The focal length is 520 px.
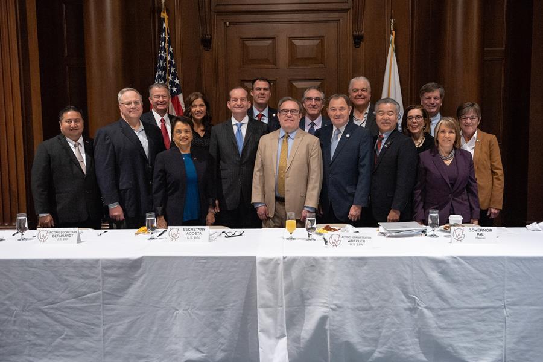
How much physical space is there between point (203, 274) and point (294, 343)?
52 centimetres

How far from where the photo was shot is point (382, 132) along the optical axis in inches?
144

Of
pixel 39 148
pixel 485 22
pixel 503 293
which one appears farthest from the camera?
pixel 485 22

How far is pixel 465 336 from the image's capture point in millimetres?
2350

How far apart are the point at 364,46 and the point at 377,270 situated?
353cm

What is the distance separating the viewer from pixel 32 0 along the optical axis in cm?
464

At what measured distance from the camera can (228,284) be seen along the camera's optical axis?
7.81ft

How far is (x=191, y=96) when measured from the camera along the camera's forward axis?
4.05m

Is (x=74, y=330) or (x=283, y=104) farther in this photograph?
(x=283, y=104)

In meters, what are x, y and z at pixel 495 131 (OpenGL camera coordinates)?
(2.24, 0.49, -5.15)

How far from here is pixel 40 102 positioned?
468 cm

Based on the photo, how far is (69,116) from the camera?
11.7ft

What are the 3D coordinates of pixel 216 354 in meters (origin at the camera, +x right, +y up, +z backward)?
(-0.25, -0.80, -2.38)

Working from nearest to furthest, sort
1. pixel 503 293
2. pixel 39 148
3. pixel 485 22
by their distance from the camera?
pixel 503 293 < pixel 39 148 < pixel 485 22

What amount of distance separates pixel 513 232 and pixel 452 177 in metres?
0.61

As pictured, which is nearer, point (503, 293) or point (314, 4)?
point (503, 293)

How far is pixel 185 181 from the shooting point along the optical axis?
138 inches

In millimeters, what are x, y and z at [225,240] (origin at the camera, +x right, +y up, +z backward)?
(-241, -312, -2693)

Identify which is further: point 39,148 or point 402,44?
point 402,44

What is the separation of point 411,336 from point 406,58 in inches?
143

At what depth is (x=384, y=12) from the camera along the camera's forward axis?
5.30 m

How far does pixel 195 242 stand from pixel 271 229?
1.73 ft

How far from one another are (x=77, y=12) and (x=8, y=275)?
356cm
